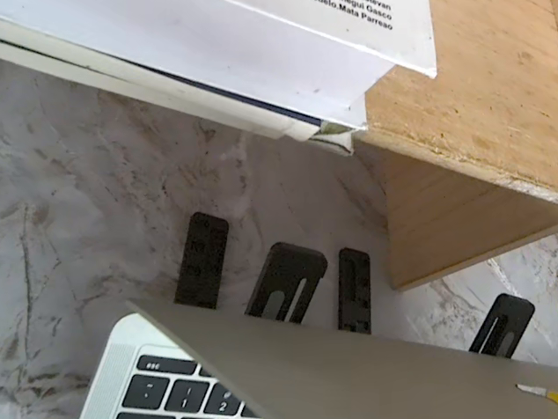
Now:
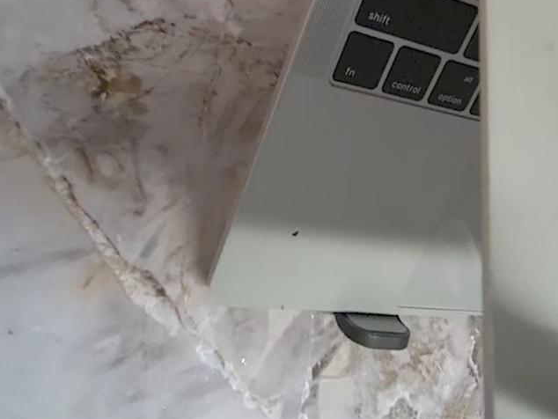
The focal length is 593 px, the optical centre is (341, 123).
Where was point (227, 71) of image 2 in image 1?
out of view
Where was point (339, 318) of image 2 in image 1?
out of view
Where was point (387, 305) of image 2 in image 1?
out of view
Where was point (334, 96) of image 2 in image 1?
out of view
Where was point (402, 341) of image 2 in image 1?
out of view
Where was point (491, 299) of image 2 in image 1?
out of view
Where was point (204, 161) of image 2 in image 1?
out of view
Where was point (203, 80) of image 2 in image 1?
out of view
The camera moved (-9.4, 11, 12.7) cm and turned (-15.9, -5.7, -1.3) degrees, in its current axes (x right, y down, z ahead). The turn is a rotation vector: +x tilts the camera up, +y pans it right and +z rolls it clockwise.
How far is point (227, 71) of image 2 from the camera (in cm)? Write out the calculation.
In image 1: out of view, so can't triangulate
Depth ~ 25.0 cm
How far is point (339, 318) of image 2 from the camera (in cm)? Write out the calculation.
In image 1: out of view, so can't triangulate
Depth ~ 24.6 cm
